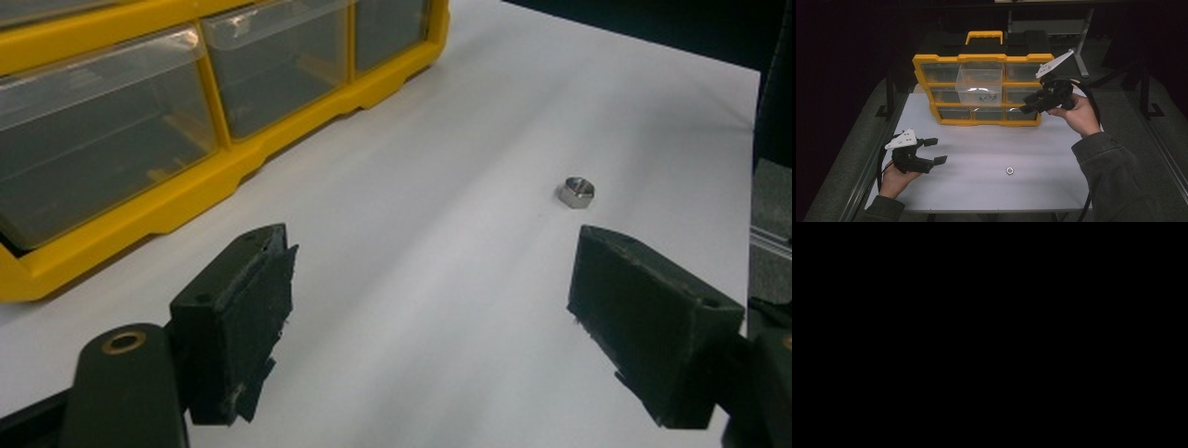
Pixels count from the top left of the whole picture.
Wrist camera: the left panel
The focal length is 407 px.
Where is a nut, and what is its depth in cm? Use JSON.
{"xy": [578, 193], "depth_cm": 29.1}
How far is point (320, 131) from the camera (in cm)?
33.1
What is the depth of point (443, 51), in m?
0.453
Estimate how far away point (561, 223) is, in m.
0.281
